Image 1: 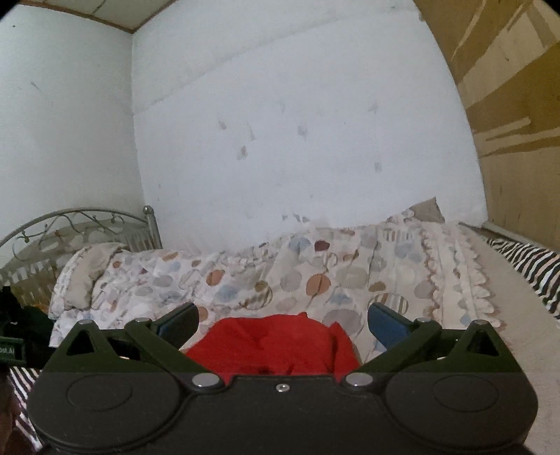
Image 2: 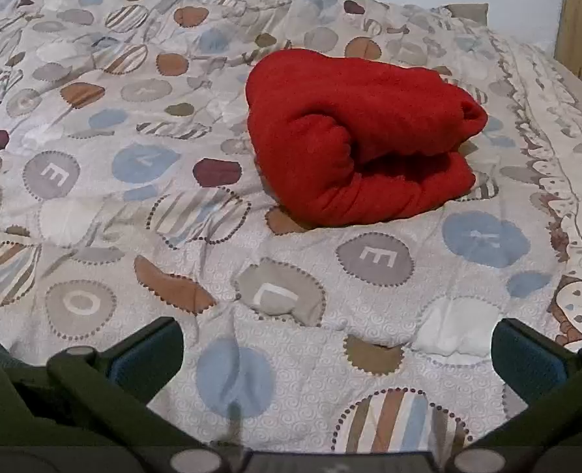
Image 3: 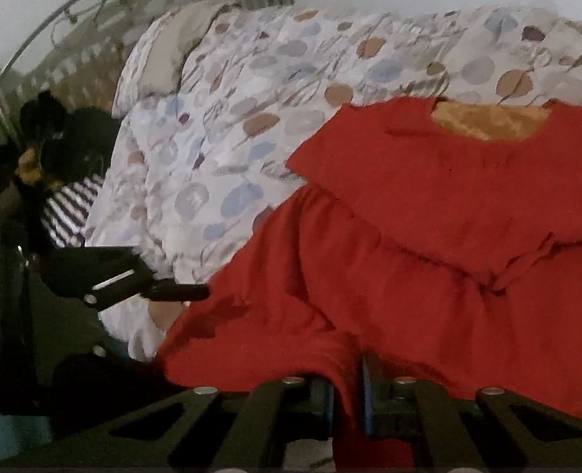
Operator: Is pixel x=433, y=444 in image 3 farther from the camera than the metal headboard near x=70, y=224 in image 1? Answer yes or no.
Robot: No.
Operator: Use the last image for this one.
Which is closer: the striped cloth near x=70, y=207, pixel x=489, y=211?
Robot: Pixel x=489, y=211.
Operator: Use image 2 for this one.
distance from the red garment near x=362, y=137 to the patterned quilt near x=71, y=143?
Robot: 12.0 inches.
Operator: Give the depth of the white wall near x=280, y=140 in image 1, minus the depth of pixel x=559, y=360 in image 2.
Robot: 54.9 inches.
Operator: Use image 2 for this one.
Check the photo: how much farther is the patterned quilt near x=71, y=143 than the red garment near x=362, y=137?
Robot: 4.5 inches.
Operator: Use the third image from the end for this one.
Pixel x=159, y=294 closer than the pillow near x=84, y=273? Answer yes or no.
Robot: Yes.
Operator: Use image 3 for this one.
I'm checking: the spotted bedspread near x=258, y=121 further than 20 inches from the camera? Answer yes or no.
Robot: Yes.
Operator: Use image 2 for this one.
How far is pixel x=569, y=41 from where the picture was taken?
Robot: 55.0 inches.
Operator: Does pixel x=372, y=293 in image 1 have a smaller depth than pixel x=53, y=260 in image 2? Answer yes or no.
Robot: No.
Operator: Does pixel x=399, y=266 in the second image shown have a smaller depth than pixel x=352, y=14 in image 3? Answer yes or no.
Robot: Yes.
